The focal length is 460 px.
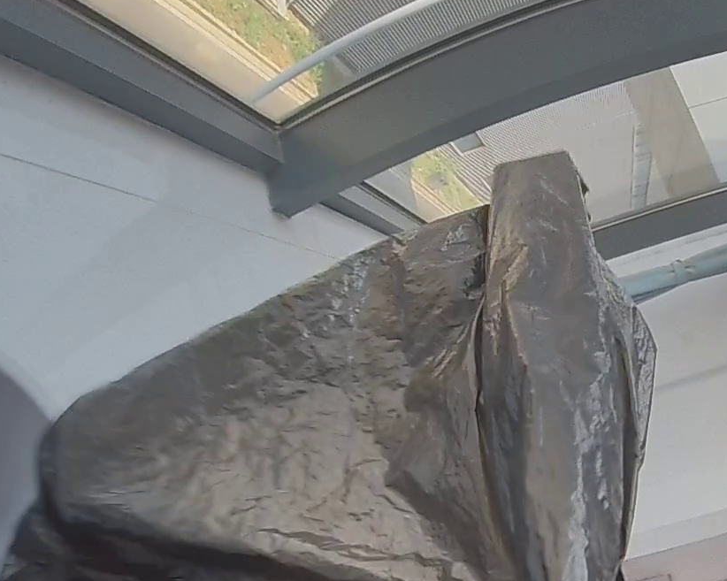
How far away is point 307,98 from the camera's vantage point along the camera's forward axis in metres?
0.904

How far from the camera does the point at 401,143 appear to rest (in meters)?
0.820

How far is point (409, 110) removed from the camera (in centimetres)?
81.5

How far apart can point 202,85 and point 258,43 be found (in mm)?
115

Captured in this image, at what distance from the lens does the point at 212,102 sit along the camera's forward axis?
2.598 feet

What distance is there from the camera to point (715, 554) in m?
2.163

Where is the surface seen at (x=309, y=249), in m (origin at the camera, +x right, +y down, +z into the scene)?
(-0.114, -0.085, 1.017)

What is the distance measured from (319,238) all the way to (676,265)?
2310mm

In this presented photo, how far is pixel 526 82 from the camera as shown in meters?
0.711

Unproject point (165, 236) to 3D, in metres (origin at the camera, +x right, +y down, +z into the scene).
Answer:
(-0.294, -0.081, 0.704)

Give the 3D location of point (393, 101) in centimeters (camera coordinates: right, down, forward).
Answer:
(3.8, -34.3, 83.5)

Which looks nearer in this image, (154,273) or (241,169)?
(154,273)

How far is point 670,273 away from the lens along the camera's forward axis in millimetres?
2328

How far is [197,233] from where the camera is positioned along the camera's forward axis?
0.762 m

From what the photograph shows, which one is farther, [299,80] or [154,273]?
[299,80]

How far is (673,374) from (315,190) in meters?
2.656

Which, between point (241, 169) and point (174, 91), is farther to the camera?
point (241, 169)

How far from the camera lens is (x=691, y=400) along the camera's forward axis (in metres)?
2.336

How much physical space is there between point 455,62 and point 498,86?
10.0cm

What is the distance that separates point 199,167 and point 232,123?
0.096m

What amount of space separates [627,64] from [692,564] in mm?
3306
